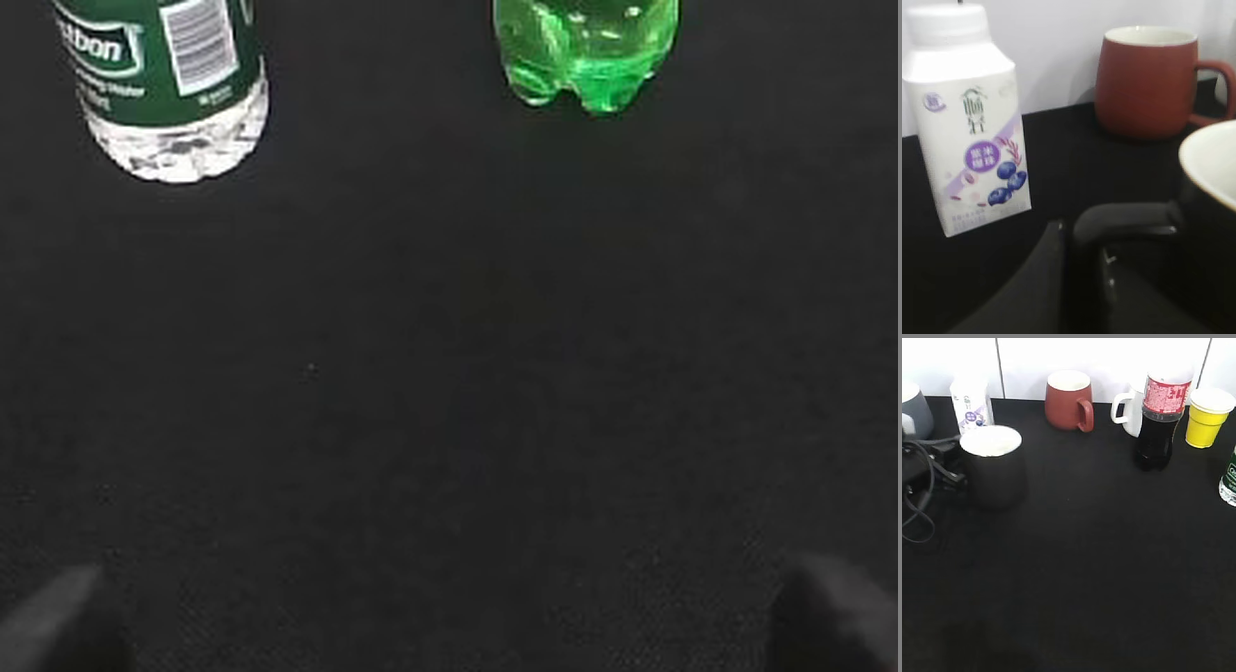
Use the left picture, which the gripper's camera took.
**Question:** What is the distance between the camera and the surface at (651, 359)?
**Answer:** 32.9 centimeters

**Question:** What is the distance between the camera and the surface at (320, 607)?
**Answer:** 28.6 centimeters

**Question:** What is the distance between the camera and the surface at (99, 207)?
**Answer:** 36.7 centimeters

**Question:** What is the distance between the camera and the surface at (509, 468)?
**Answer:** 30.8 centimeters

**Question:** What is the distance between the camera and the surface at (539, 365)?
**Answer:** 32.9 centimeters

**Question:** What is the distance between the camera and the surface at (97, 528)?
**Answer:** 29.9 centimeters

